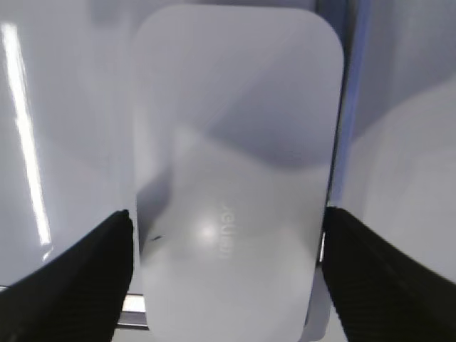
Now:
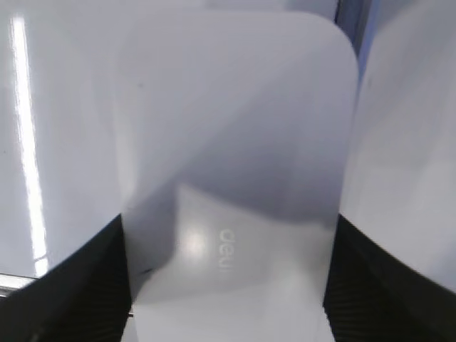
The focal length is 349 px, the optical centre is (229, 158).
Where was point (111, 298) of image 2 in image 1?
on the gripper
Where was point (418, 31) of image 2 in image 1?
out of view
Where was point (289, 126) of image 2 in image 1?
out of view
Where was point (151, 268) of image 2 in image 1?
moved
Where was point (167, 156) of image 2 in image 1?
out of view
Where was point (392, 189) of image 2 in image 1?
[429, 123]
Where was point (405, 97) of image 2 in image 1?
out of view
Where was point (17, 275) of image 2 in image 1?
out of view
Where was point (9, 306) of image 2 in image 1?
on the gripper
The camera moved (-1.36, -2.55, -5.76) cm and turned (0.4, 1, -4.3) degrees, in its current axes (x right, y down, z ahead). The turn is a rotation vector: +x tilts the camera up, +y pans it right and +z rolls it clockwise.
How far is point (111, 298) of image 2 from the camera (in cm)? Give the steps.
In image 1: it moves with the camera, so can't triangulate
Depth ≈ 9.3 cm
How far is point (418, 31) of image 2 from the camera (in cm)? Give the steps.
In image 1: out of view, so can't triangulate
Depth ≈ 17.5 cm
